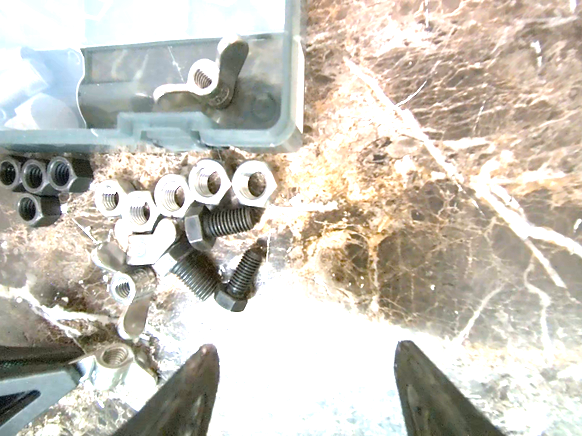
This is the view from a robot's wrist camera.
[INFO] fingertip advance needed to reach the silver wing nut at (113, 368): 36 millimetres.
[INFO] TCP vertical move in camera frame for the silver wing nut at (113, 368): Down.
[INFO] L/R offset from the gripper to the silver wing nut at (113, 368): 120 millimetres left.
